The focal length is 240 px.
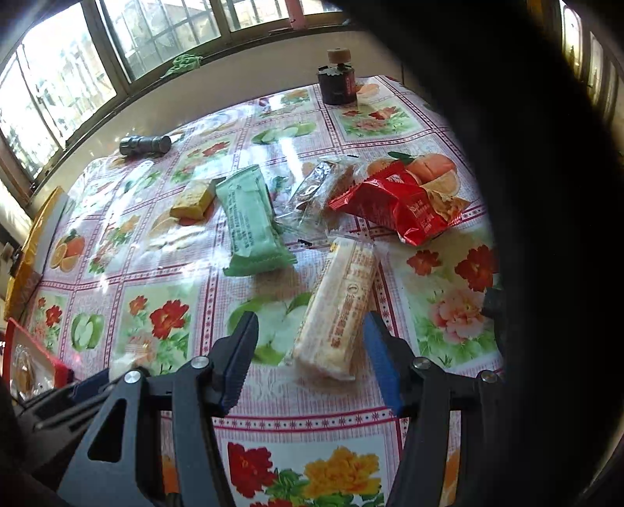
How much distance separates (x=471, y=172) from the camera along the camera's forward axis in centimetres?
17.3

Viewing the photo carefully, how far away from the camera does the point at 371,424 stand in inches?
4.02

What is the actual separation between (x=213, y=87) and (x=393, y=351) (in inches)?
43.38

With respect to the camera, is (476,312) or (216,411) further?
(476,312)

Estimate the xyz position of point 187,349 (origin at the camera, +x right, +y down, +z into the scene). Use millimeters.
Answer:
(-85, 64, 143)

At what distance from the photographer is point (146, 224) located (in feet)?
0.76

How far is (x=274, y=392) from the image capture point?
0.12 m

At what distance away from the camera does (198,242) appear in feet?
0.64

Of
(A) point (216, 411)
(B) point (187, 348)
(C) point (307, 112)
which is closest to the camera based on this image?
(A) point (216, 411)

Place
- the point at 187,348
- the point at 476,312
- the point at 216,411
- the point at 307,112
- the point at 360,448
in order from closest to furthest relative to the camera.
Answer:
the point at 216,411
the point at 360,448
the point at 476,312
the point at 187,348
the point at 307,112

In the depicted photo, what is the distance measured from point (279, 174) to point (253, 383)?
187mm

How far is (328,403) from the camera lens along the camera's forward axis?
113mm

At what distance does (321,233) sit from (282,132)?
17.8 cm

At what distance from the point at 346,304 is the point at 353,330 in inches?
0.59

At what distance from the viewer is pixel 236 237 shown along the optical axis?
0.16m

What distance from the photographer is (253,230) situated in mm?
158

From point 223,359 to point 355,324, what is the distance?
2.77 inches

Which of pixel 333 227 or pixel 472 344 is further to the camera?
pixel 333 227

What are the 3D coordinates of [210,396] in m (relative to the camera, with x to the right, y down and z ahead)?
(-0.032, 0.044, 0.063)

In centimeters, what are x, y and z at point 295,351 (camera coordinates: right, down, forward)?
(-0.7, 4.8, 11.6)

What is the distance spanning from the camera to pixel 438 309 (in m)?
0.13

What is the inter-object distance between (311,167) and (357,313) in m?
0.16

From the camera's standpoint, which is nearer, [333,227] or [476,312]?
[476,312]
